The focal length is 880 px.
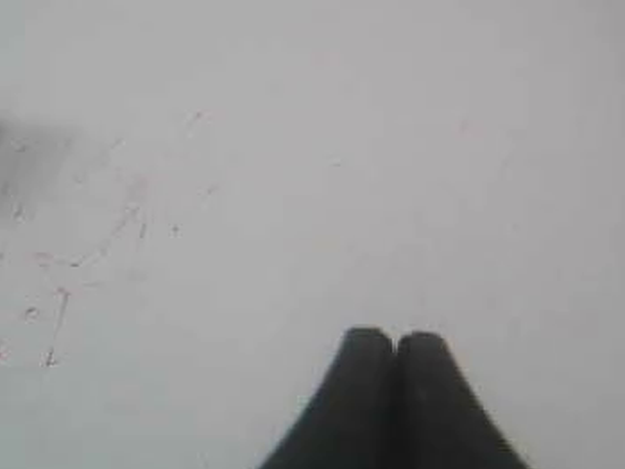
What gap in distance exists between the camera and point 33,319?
0.376 metres

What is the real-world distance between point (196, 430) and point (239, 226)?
107 mm

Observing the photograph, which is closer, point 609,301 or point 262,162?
point 609,301

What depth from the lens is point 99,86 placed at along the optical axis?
0.507 m

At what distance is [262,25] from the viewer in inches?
21.34

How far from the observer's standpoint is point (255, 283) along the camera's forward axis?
372mm

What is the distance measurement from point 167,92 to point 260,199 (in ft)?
0.387

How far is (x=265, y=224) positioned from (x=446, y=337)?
0.343ft

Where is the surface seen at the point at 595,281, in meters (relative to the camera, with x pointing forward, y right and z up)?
(0.347, 0.113, -0.019)

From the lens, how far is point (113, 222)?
41.5cm

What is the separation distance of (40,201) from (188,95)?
101 millimetres

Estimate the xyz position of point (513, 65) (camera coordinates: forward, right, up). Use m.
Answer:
(0.473, 0.110, 0.093)

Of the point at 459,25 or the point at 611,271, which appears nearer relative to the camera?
the point at 611,271

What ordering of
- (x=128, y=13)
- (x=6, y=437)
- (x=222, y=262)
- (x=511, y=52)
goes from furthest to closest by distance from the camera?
(x=128, y=13) > (x=511, y=52) > (x=222, y=262) > (x=6, y=437)

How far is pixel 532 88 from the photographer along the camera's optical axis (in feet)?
1.491

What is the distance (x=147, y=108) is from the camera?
19.08 inches

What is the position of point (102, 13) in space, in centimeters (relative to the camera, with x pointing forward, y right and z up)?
(57.6, -13.5, 14.3)

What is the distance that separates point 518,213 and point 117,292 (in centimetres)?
17.3

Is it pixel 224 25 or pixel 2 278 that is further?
pixel 224 25

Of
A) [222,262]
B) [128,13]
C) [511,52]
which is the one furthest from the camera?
[128,13]

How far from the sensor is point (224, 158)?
1.445 feet

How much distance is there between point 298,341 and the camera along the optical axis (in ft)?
1.132

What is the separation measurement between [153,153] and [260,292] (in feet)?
0.399
